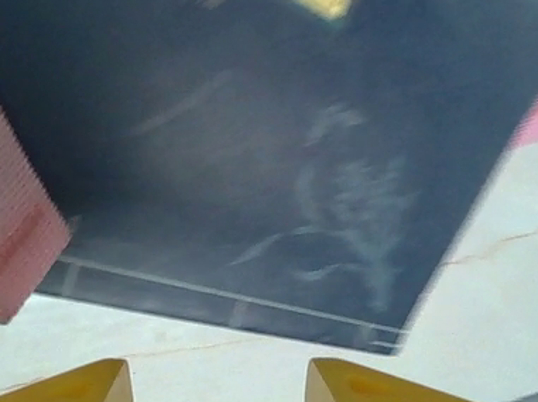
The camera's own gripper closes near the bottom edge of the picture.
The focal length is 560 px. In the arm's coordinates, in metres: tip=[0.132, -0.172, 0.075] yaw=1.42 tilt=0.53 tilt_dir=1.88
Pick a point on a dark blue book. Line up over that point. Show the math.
Dark blue book: pixel (267, 131)
Where the gripper would land: (124, 284)
Error right in the image ≈ 0.037 m
Error up in the image ≈ 0.036 m
Image right, in the arm's axes = (cos(yaw), sin(yaw)) = (cos(1.42), sin(1.42)) = (0.150, 0.989)
Image up, in the arm's axes = (-sin(yaw), cos(yaw)) = (-0.989, 0.150)
Move = error right × image right + error up × image up = 0.037 × (0.150, 0.989) + 0.036 × (-0.989, 0.150) = (-0.030, 0.042) m
Goal = tip + move = (0.132, -0.172) + (-0.030, 0.042) = (0.102, -0.130) m
Distance to move = √((-0.030)² + 0.042²) = 0.052 m
Lined up before the move (within 0.02 m)? 0.052 ≥ 0.02, so no
